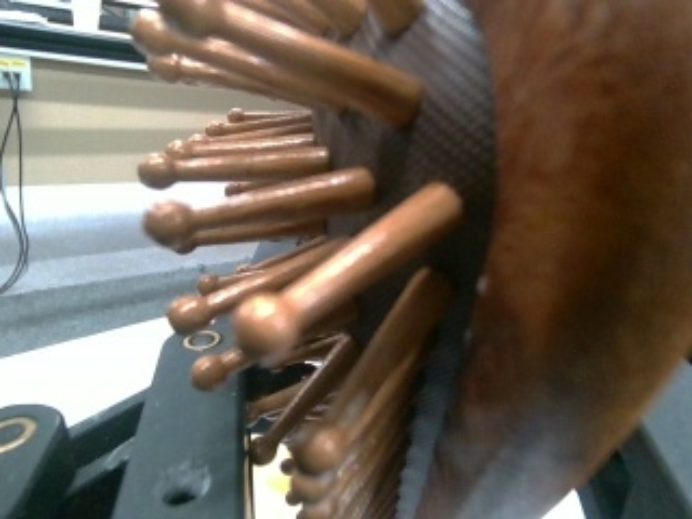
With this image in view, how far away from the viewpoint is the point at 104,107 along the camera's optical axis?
4.264 feet

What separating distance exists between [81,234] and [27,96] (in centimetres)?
48.3

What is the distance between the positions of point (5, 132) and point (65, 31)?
0.51 m

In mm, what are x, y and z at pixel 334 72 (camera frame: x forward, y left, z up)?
(57, 1, 23)

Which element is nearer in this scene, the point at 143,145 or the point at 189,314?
the point at 189,314

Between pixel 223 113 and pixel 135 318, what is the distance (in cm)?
71.4

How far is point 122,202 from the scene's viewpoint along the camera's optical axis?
1.54m

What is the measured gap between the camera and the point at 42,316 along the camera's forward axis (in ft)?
4.35

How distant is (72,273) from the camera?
1.51m

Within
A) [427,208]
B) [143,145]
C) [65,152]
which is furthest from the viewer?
[143,145]

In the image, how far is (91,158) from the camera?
4.407 ft

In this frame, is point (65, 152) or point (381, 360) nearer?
point (381, 360)

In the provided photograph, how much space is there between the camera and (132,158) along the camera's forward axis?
1.42 m

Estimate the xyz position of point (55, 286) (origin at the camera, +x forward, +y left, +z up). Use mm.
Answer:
(1438, 909, -85)

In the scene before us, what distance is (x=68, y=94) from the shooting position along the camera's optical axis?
1228mm

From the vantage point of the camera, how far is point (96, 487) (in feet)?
0.22

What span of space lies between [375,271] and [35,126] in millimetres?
1474
